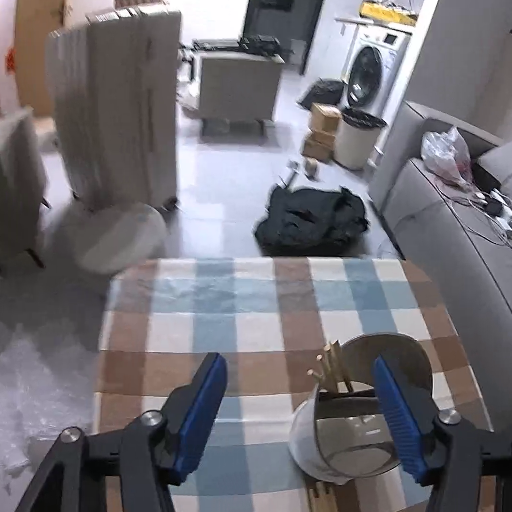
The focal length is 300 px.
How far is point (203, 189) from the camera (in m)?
1.15
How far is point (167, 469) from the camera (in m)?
0.06
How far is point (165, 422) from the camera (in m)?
0.07
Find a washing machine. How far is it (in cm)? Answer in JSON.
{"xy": [377, 51], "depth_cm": 132.0}
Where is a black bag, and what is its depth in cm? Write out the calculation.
Pixel: (308, 221)
Edge pixels: (262, 220), (367, 223)
Apparent size = sqrt((367 - 262)**2 + (223 - 220)**2) = 105 px
Physical size ~ 37.8 cm
Depth = focal length * physical size / apparent size = 300 * 37.8 / 105 = 108.0 cm
